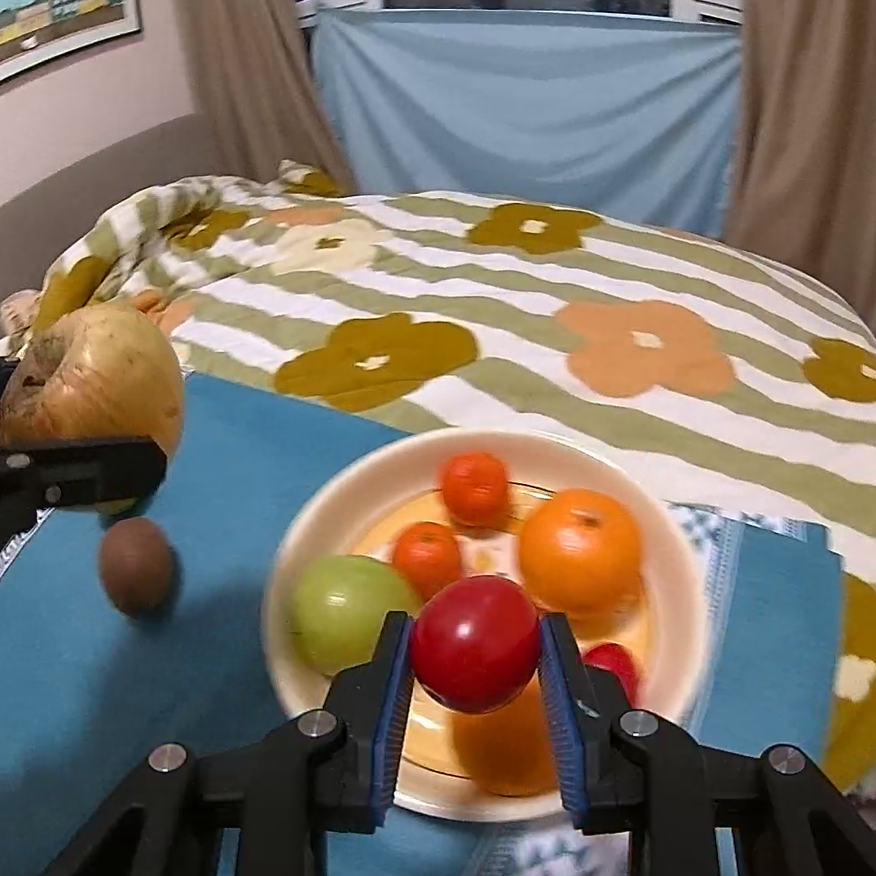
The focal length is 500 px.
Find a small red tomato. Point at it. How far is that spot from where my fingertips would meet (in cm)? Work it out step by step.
Where the fingertips would meet: pixel (476, 641), depth ≈ 12.9 cm
Small red tomato: pixel (473, 646), depth ≈ 10.1 cm
Forward = object depth - fingertip depth = 10.1 - 12.9 = -2.8 cm
Right of the fingertips ≈ -0.1 cm
Down from the fingertips ≈ -0.7 cm
Total distance = √(forward² + right² + down²) = √((-2.8)² + (-0.1)² + (-0.7)²) = 2.9 cm
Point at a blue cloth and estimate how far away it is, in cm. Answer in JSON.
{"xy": [605, 113], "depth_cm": 101.6}
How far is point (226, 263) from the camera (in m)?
0.956
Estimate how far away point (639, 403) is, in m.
0.621
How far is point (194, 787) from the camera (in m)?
0.058
